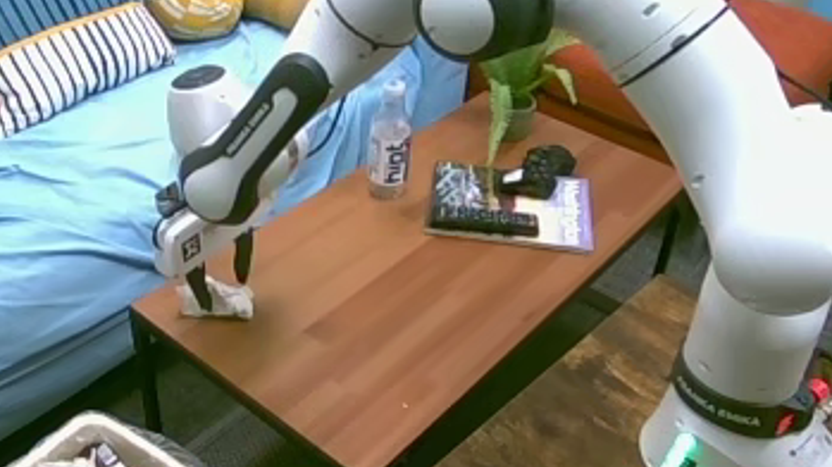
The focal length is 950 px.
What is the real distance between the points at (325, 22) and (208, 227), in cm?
39.0
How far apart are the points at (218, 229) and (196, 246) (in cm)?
4.0
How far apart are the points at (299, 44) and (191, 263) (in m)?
0.388
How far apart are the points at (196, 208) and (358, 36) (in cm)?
28.2
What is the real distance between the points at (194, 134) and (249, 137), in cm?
15.5
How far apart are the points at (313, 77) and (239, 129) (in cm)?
10.8
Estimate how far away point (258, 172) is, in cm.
102.1
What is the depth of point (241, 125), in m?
1.000
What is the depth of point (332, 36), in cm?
94.1
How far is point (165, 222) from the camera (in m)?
1.183
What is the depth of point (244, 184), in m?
1.032
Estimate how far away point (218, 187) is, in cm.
104.1
